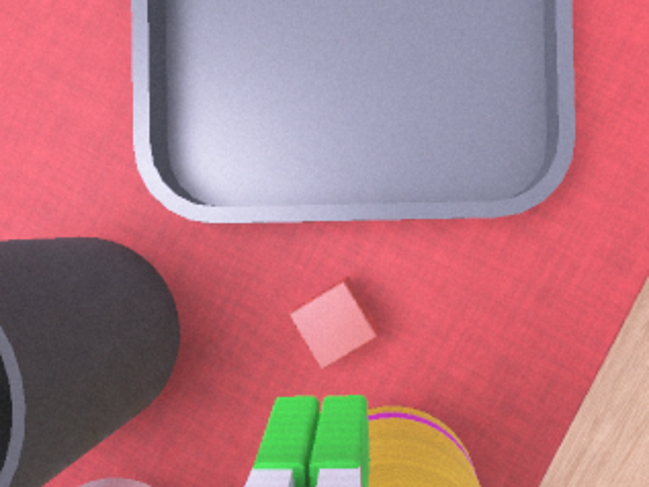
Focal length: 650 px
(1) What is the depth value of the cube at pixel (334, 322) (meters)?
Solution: 0.242
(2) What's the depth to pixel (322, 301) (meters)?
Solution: 0.242
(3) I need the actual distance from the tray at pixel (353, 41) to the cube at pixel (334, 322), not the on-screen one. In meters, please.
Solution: 0.111
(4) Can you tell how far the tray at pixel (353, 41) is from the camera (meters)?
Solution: 0.258
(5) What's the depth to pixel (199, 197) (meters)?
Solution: 0.267
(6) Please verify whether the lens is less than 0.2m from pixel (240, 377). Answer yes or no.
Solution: no
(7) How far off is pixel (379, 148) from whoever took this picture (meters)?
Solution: 0.259
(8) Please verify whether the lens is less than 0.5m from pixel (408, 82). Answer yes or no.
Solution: yes
